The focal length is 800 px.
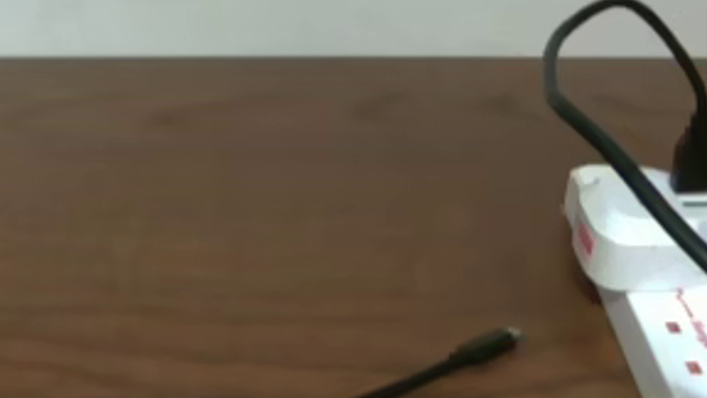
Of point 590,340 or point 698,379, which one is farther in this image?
point 590,340

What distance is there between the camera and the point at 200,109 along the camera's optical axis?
1.759ft

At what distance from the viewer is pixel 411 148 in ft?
1.621

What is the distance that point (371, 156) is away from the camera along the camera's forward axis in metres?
0.487

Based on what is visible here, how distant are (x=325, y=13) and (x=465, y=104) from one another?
13.4cm

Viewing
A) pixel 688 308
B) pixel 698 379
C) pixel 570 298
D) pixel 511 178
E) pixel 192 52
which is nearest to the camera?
pixel 698 379

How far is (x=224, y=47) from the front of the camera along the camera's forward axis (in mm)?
612

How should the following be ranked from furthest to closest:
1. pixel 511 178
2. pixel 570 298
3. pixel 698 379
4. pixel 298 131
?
pixel 298 131 > pixel 511 178 > pixel 570 298 > pixel 698 379

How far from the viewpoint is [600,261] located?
13.78 inches

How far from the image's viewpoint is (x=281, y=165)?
47.3 cm

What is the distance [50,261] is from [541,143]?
0.974 ft

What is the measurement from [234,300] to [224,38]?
0.298m

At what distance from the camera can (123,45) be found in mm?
610

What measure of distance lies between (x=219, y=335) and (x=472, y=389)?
0.363ft

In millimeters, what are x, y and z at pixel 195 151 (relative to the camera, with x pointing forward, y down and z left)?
(487, -30, 98)

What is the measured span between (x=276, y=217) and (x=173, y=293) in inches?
3.04

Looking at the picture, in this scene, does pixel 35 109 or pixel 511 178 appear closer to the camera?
pixel 511 178

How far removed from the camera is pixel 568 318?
0.366 meters

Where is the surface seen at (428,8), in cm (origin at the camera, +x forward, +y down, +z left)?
(60.0, -14.4, -5.6)

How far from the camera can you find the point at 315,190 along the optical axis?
1.486 feet

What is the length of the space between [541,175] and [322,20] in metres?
0.224

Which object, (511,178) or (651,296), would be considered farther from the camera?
(511,178)

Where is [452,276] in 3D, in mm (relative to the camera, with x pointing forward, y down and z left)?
(391, 37, -48)
